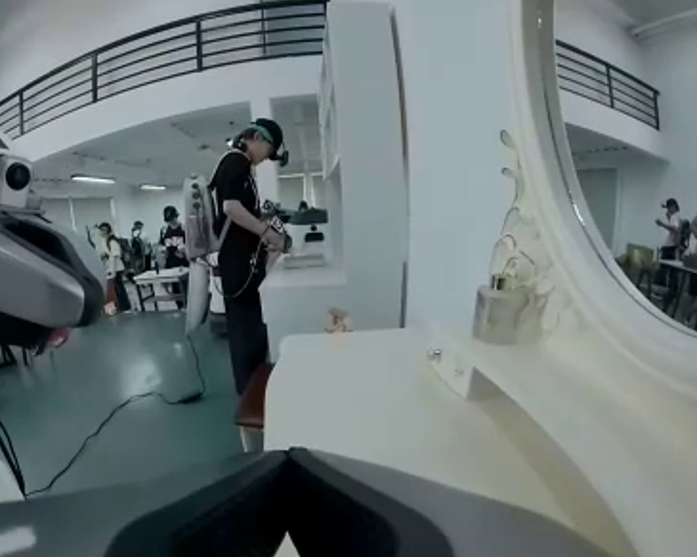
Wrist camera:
### What's the depth to the person at (249,247)? No need to be exact. Write numbers in words.
One hundred thirty-nine centimetres.

### What's the depth to the surface at (75,105)? No need to be exact. Write numbers in words.
Two hundred sixty-four centimetres.

### What's the depth to the surface at (524,351)? No need to be exact. Write numbers in words.
Thirty-nine centimetres.

### What's the depth to the surface at (394,147)? No need to be exact. Write numbers in words.
One hundred fourteen centimetres.

### What's the depth to the surface at (182,67)? No need to be exact. Write numbers in words.
Two hundred seventy-seven centimetres.

### What's the depth to the surface at (109,422)? No need to be exact. Write numbers in words.
One hundred twenty-seven centimetres.

